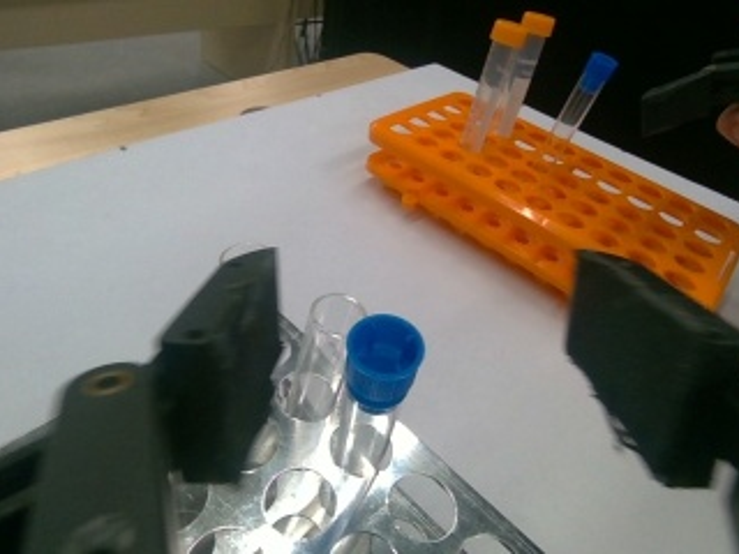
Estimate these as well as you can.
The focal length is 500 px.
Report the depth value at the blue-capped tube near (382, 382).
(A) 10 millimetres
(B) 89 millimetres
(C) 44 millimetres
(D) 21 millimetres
B
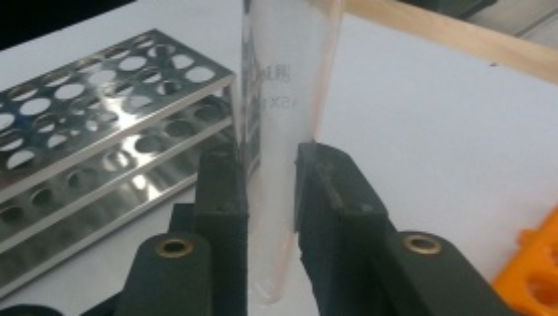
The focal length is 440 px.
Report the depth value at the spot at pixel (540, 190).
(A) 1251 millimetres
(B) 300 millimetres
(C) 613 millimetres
B
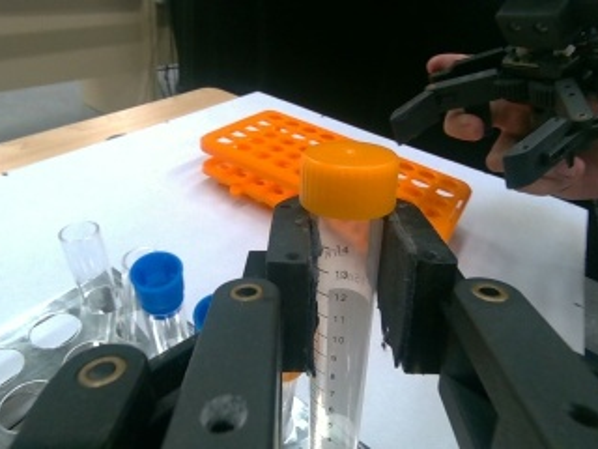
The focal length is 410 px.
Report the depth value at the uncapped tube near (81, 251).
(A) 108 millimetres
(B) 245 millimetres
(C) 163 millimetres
C
